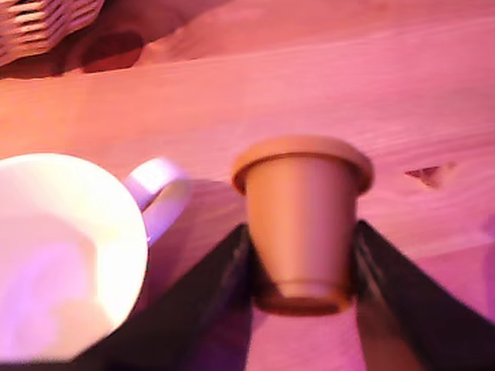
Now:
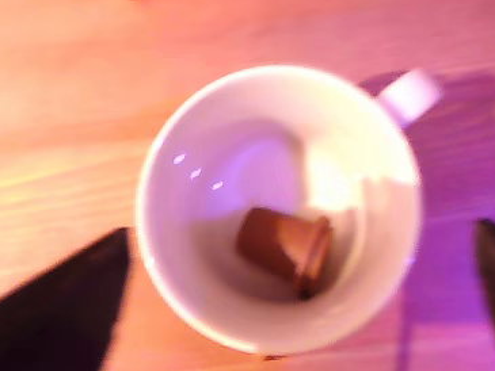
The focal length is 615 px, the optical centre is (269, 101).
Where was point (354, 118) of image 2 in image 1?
[105, 197]
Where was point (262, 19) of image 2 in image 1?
[66, 148]
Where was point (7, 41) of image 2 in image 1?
out of view
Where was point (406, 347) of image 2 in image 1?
out of view
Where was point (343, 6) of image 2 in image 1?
[137, 133]
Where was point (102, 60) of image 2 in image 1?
out of view
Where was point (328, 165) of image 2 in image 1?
[115, 263]
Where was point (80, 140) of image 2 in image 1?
out of view
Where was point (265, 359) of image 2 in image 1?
out of view
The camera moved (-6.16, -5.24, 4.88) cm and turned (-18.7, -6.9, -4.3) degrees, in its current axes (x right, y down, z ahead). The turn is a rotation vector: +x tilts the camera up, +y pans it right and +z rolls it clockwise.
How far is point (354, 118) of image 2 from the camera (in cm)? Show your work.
In image 1: (105, 197)
Lens distortion: small
With the camera's turn undone = (105, 197) rotated by (18.7, 6.9, 4.3) degrees = (183, -15)
Parallax in x = 183 - 354 = -171 px
Pixels from centre = 183 - 269 = -86 px
Depth = (focal length * move right - pixels from centre * move ahead) / parallax = (615 * (-6.16) - (-86) * 4.88) / (-171) = (-3788.4 - (-419.68)) / (-171) = -3368.72 / (-171) = 19.7 cm
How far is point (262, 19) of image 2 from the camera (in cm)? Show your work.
In image 1: (66, 148)
Lens distortion: small
With the camera's turn undone = (66, 148) rotated by (18.7, 6.9, 4.3) degrees = (145, -67)
Parallax in x = 145 - 262 = -117 px
Pixels from centre = 145 - 269 = -124 px
Depth = (focal length * move right - pixels from centre * move ahead) / parallax = (615 * (-6.16) - (-124) * 4.88) / (-117) = (-3788.4 - (-605.12)) / (-117) = -3183.28 / (-117) = 27.2 cm
